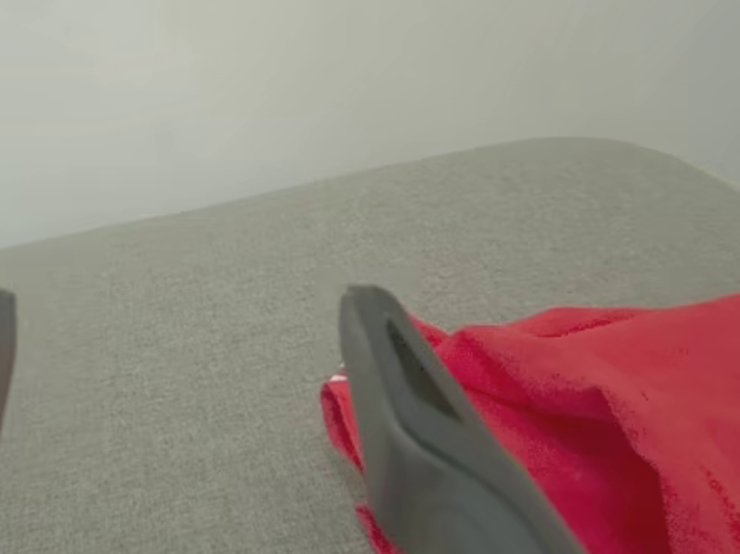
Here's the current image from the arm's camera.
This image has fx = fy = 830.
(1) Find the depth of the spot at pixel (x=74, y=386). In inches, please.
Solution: Somewhere near 11.6 in.
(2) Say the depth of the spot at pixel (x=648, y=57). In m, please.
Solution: About 0.630 m from the camera.
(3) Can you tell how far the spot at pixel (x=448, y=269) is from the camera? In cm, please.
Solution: It's roughly 35.8 cm from the lens.
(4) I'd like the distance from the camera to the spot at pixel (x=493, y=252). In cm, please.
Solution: Around 37.1 cm.
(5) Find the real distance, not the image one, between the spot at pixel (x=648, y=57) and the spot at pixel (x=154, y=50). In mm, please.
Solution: The distance is about 354 mm.
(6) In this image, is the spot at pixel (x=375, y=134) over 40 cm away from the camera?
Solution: yep
